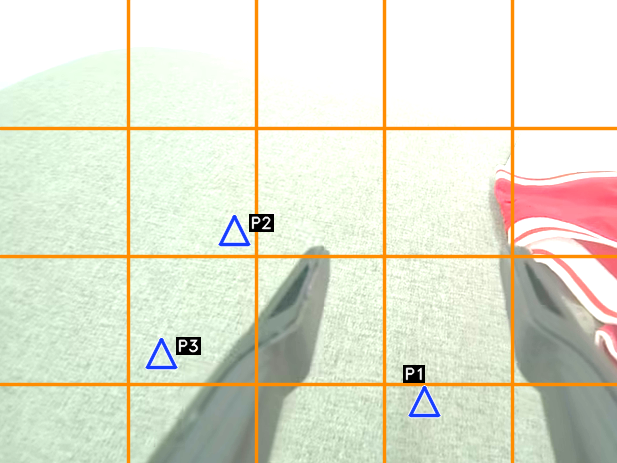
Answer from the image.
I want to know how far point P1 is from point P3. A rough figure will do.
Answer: They're about 11 cm apart.
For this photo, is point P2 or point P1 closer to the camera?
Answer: Point P1, I think.
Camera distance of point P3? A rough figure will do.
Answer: 18 cm from the camera.
